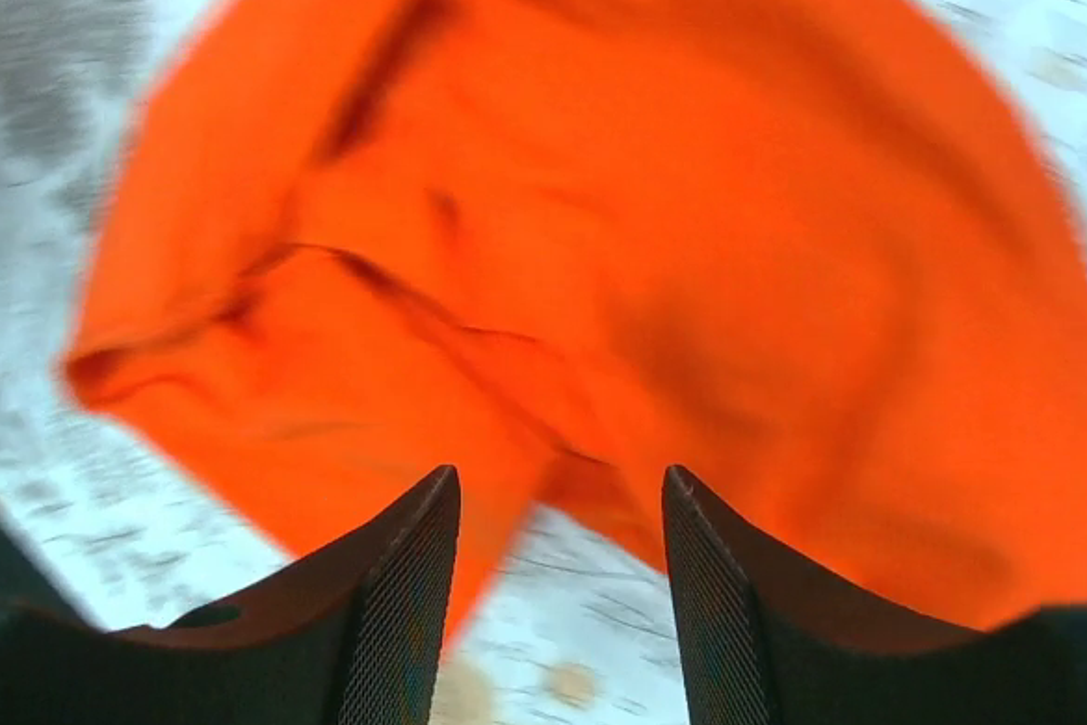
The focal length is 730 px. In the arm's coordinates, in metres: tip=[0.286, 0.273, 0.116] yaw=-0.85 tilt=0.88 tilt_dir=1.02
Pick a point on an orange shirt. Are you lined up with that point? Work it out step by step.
Orange shirt: pixel (621, 270)
Spot straight below the gripper: (655, 437)
Gap right in the image ≈ -0.011 m
Gap up in the image ≈ 0.053 m
Image right, in the arm's axes = (cos(yaw), sin(yaw)) = (cos(-0.85), sin(-0.85)) = (0.660, -0.751)
Image up, in the arm's axes = (-sin(yaw), cos(yaw)) = (0.751, 0.660)
Move = gap right × image right + gap up × image up = -0.011 × (0.660, -0.751) + 0.053 × (0.751, 0.660) = (0.033, 0.043) m
New position = tip + move = (0.286, 0.273) + (0.033, 0.043) = (0.319, 0.316) m
Distance to move = √(0.033² + 0.043²) = 0.054 m
Lined up (within 0.02 m)? 0.054 ≥ 0.02, so no
